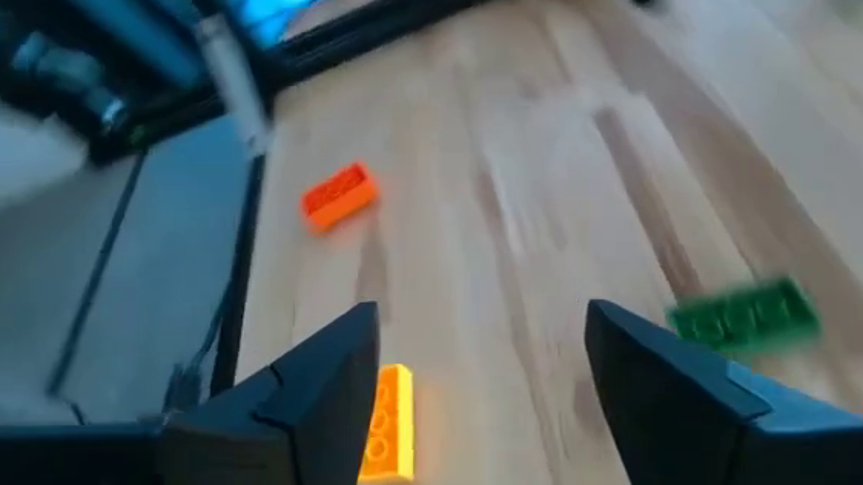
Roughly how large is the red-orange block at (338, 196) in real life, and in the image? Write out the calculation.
Physical size ≈ 6.5 cm
Opposite edges: (305, 217), (370, 177)
Apparent size = sqrt((370 - 305)^2 + (217 - 177)^2) = 76 px
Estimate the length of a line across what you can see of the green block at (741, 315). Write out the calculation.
Physical size ≈ 3.2 cm
Opposite edges: (736, 289), (750, 350)
Apparent size = sqrt((750 - 736)^2 + (350 - 289)^2) = 63 px
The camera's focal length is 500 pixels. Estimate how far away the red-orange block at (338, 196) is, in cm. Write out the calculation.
Distance = focal length * physical size / apparent size = 500 * 6.5 / 76 = 42.8 cm
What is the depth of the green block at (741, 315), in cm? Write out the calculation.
Distance = focal length * physical size / apparent size = 500 * 3.2 / 63 = 25.4 cm
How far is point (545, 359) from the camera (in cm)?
30.0
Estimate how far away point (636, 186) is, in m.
0.343
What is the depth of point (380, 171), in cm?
44.9
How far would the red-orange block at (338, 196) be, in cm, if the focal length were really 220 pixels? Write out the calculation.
Distance = focal length * physical size / apparent size = 220 * 6.5 / 76 = 18.8 cm
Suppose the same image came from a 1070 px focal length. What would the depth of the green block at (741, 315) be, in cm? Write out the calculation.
Distance = focal length * physical size / apparent size = 1070 * 3.2 / 63 = 54.3 cm
